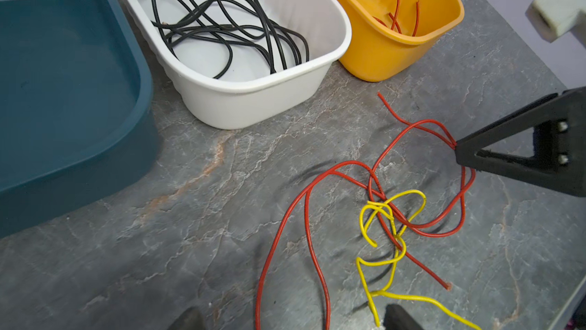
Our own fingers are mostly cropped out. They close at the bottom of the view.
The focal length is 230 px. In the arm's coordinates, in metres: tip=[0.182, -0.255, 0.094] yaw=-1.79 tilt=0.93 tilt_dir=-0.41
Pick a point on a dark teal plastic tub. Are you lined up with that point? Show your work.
Dark teal plastic tub: pixel (55, 135)
Going straight down, the gripper lands at: (258, 316)
Error right in the picture ≈ -0.158 m
Error up in the picture ≈ 0.114 m
Picture right, in the arm's axes = (cos(yaw), sin(yaw)) = (cos(-1.79), sin(-1.79)) = (-0.217, -0.976)
Picture up, in the arm's axes = (-sin(yaw), cos(yaw)) = (0.976, -0.217)
Move = error right * picture right + error up * picture up = -0.158 * (-0.217, -0.976) + 0.114 * (0.976, -0.217) = (0.146, 0.129) m
Goal = tip + move = (0.182, -0.255) + (0.146, 0.129) = (0.328, -0.126) m
Length of the move = sqrt(0.146^2 + 0.129^2) = 0.195 m
Lined up (within 0.02 m)? 0.195 >= 0.02, so no
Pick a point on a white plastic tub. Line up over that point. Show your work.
White plastic tub: pixel (230, 102)
Going straight down, the gripper lands at: (258, 316)
Error right in the picture ≈ -0.033 m
Error up in the picture ≈ 0.131 m
Picture right, in the arm's axes = (cos(yaw), sin(yaw)) = (cos(-1.79), sin(-1.79)) = (-0.217, -0.976)
Picture up, in the arm's axes = (-sin(yaw), cos(yaw)) = (0.976, -0.217)
Move = error right * picture right + error up * picture up = -0.033 * (-0.217, -0.976) + 0.131 * (0.976, -0.217) = (0.135, 0.004) m
Goal = tip + move = (0.182, -0.255) + (0.135, 0.004) = (0.317, -0.251) m
Length of the move = sqrt(0.135^2 + 0.004^2) = 0.135 m
Already lined up (within 0.02 m)? 0.135 >= 0.02, so no
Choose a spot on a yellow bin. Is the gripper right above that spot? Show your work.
Yellow bin: pixel (382, 52)
Going straight down, the gripper lands at: (258, 316)
Error right in the picture ≈ 0.108 m
Error up in the picture ≈ 0.223 m
Picture right, in the arm's axes = (cos(yaw), sin(yaw)) = (cos(-1.79), sin(-1.79)) = (-0.217, -0.976)
Picture up, in the arm's axes = (-sin(yaw), cos(yaw)) = (0.976, -0.217)
Move = error right * picture right + error up * picture up = 0.108 * (-0.217, -0.976) + 0.223 * (0.976, -0.217) = (0.194, -0.154) m
Goal = tip + move = (0.182, -0.255) + (0.194, -0.154) = (0.376, -0.409) m
Length of the move = sqrt(0.194^2 + (-0.154)^2) = 0.248 m
Lined up (within 0.02 m)? 0.248 >= 0.02, so no
